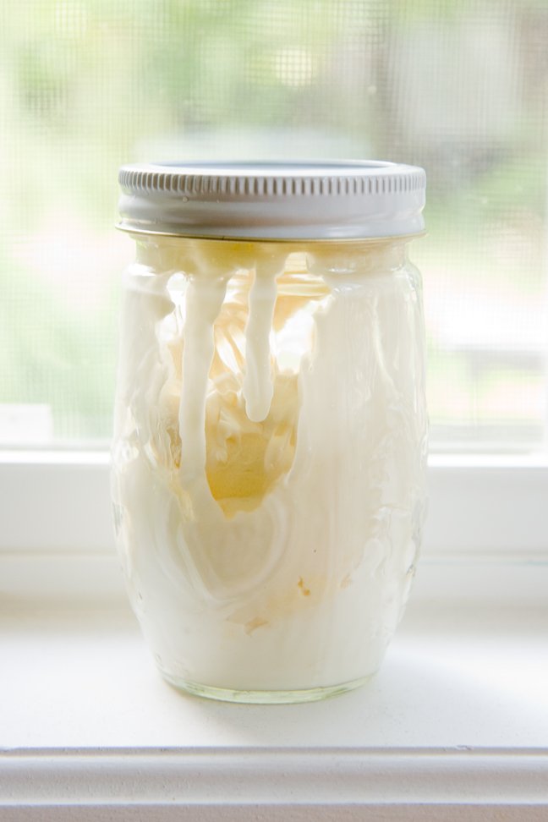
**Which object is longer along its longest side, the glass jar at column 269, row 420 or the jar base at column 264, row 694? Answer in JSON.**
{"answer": "glass jar"}

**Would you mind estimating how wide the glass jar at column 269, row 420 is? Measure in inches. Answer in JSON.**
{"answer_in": 2.9}

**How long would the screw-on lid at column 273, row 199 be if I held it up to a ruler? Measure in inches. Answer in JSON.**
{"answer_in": 2.7}

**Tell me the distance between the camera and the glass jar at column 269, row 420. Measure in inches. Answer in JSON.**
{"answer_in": 15.5}

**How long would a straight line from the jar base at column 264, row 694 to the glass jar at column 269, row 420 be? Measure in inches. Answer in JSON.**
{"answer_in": 2.9}

